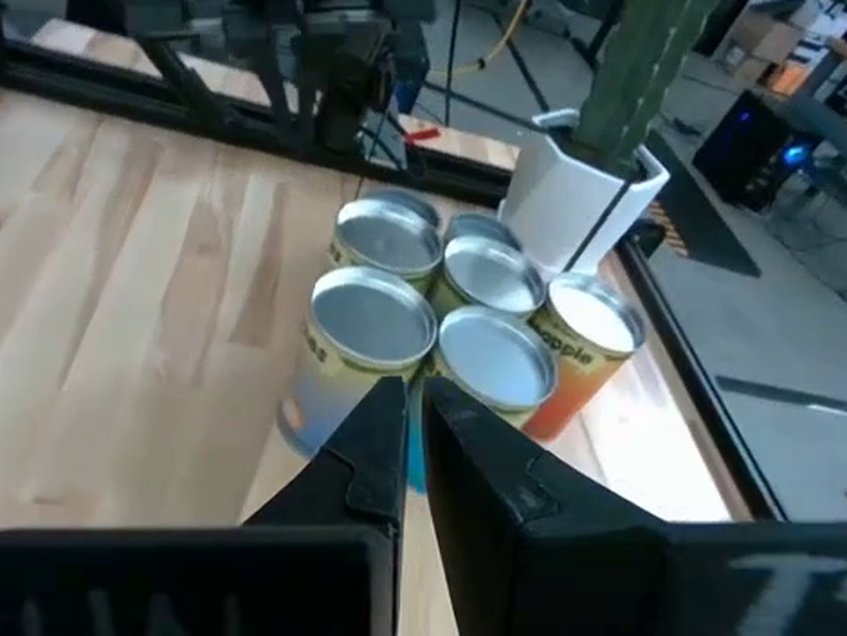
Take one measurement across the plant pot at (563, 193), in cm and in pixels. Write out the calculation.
True size: about 12.6 cm
Edges: (521, 154), (622, 235)
Size in pixels = sqrt((622 - 521)^2 + (235 - 154)^2) = 129 px
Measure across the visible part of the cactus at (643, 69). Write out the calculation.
True size: about 6.0 cm
Edges: (605, 51), (670, 82)
Size in pixels = sqrt((670 - 605)^2 + (82 - 51)^2) = 72 px
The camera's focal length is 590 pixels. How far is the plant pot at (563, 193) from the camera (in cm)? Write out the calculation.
Depth = focal length * true size / size in pixels = 590 * 12.6 / 129 = 57.6 cm
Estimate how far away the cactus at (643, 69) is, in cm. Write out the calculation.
Depth = focal length * true size / size in pixels = 590 * 6.0 / 72 = 49.2 cm
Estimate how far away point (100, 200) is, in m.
0.504
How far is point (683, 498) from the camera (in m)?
0.454
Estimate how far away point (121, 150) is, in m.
0.563
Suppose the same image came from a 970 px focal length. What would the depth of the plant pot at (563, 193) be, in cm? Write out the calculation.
Depth = focal length * true size / size in pixels = 970 * 12.6 / 129 = 94.7 cm
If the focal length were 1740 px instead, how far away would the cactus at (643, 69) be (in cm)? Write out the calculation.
Depth = focal length * true size / size in pixels = 1740 * 6.0 / 72 = 145.0 cm
